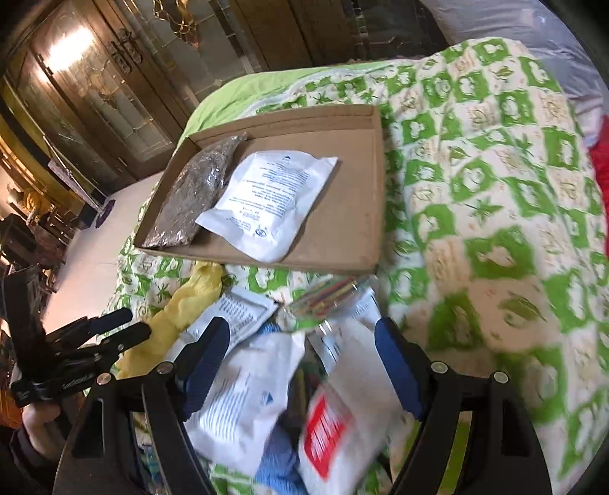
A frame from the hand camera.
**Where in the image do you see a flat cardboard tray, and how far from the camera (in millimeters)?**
(353,228), 215 millimetres

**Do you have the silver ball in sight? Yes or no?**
no

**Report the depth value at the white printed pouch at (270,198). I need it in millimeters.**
235 millimetres

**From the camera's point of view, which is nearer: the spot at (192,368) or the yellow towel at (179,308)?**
the spot at (192,368)

